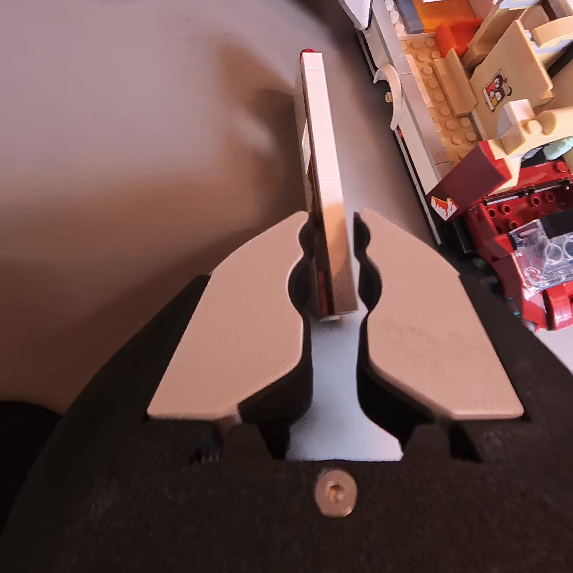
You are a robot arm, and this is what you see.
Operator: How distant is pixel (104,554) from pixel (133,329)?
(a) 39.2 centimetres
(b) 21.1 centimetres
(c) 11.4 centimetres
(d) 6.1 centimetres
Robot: c
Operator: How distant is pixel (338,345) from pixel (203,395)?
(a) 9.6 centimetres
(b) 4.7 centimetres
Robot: a
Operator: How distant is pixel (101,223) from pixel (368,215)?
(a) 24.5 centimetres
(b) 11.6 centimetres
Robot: b
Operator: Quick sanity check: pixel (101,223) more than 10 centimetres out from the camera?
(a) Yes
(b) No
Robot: a
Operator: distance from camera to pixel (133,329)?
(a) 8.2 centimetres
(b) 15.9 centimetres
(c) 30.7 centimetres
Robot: b
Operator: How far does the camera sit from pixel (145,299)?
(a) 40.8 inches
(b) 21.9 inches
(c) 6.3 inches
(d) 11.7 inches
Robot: c
